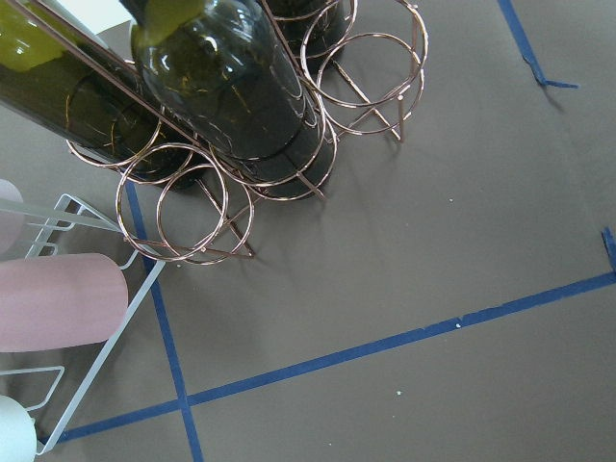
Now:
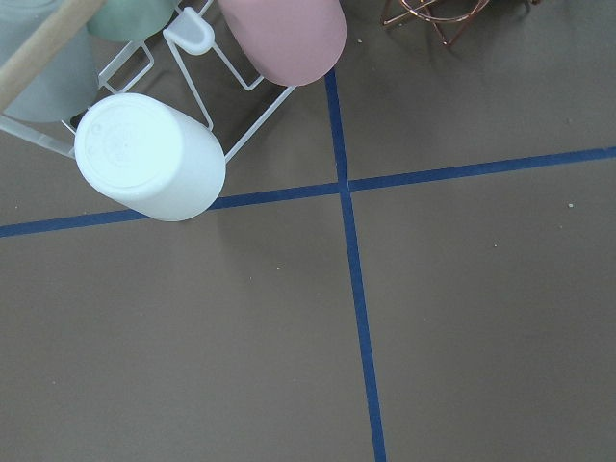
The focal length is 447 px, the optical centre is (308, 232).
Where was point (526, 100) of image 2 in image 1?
[337, 293]
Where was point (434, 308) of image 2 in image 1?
out of view
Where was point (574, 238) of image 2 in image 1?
[409, 426]
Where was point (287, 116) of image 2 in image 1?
[128, 344]
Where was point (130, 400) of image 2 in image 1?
out of view
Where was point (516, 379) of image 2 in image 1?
out of view
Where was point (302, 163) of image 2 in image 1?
[146, 385]
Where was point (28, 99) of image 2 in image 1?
out of view
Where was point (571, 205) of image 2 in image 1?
[399, 392]
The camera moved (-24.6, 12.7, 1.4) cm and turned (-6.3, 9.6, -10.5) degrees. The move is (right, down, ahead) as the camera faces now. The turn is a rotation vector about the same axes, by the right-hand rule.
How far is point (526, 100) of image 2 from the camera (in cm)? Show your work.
Match in image 1: (337, 293)
Lens distortion: small
With the camera's turn undone = (337, 293) rotated by (6.3, -9.6, 10.5) degrees = (255, 241)
Disparity in x = 255 - 526 = -271 px
Pixels from centre = 255 - 308 = -53 px
Depth = (focal length × move right - pixels from centre × move ahead) / disparity = (447 × (-24.6) - (-53) × 1.4) / (-271) = (-10996.2 - (-74.2)) / (-271) = -10922 / (-271) = 40.3 cm
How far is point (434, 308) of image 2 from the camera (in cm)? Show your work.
Match in image 1: out of view, so can't triangulate
Depth ≈ 40.0 cm
